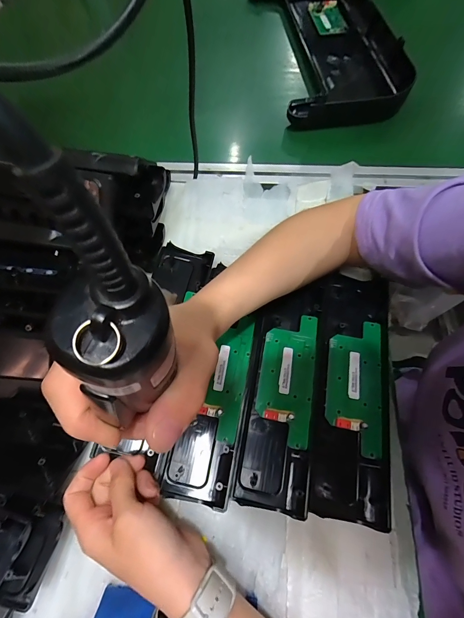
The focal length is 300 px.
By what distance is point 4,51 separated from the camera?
1.066 m

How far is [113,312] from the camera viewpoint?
84mm

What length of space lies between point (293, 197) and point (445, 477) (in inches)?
14.07

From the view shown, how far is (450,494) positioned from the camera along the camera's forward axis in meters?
0.258

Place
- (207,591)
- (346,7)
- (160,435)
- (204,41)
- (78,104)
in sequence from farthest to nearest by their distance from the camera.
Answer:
1. (78,104)
2. (204,41)
3. (346,7)
4. (207,591)
5. (160,435)

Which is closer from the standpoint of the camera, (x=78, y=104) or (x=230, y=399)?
(x=230, y=399)

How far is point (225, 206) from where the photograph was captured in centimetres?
41.5

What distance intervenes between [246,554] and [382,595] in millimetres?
115

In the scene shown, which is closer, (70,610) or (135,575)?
(135,575)

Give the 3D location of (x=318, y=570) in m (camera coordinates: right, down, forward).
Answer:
(0.073, 0.222, 0.253)

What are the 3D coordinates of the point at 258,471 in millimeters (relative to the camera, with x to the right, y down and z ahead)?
(25, 155, 285)

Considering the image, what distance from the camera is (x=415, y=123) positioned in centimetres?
88.9

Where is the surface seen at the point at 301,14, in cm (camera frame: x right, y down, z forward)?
(14.5, -62.0, 63.4)

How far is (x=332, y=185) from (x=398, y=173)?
104 millimetres

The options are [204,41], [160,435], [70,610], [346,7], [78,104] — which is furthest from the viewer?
[78,104]

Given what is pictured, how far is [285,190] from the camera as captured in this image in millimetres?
427

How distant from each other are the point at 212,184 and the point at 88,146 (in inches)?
34.26

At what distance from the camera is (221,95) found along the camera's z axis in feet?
2.944

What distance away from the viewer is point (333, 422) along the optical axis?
29.5cm

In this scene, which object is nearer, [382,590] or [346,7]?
[382,590]

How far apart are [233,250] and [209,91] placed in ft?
2.555

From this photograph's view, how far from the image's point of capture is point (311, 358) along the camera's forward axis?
1.050 feet

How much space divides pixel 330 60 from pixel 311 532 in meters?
0.723
